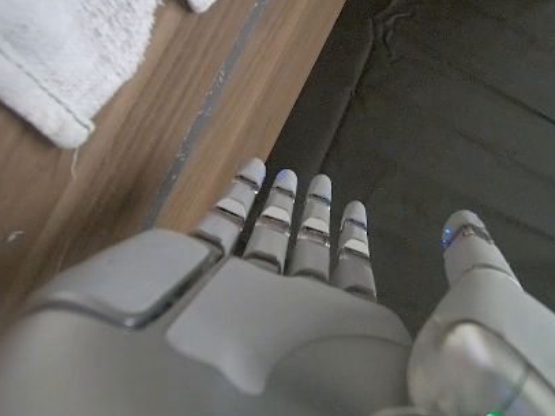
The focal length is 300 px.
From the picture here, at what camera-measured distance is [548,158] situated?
43.8 cm

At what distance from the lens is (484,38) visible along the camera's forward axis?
1.492ft

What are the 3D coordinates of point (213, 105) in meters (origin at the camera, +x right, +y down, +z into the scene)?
(-0.050, -0.078, 0.267)

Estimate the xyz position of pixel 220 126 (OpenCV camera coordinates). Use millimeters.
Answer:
(-49, -70, 296)

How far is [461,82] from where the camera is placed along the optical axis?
1.508 ft

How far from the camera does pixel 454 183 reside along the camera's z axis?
0.462m

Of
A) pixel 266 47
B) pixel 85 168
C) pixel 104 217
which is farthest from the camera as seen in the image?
pixel 266 47

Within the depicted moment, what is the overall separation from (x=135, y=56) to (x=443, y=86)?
480mm

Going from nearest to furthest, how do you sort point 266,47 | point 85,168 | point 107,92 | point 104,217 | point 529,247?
1. point 107,92
2. point 85,168
3. point 104,217
4. point 266,47
5. point 529,247

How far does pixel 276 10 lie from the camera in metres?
0.286

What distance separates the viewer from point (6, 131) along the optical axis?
0.135m

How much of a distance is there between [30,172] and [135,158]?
6.2cm

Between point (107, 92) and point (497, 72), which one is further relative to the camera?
point (497, 72)

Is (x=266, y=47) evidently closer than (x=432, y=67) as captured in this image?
Yes

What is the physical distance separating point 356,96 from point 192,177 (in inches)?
12.44

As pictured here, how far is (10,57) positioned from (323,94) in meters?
0.428

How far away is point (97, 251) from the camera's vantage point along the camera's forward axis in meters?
0.220

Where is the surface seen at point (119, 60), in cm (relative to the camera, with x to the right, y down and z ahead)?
(-6.5, -5.8, 14.6)

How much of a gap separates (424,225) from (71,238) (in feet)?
1.482

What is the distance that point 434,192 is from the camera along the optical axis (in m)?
0.467

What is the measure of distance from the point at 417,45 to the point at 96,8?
48.8 cm

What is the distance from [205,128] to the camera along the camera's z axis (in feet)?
0.897

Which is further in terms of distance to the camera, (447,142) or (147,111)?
(447,142)
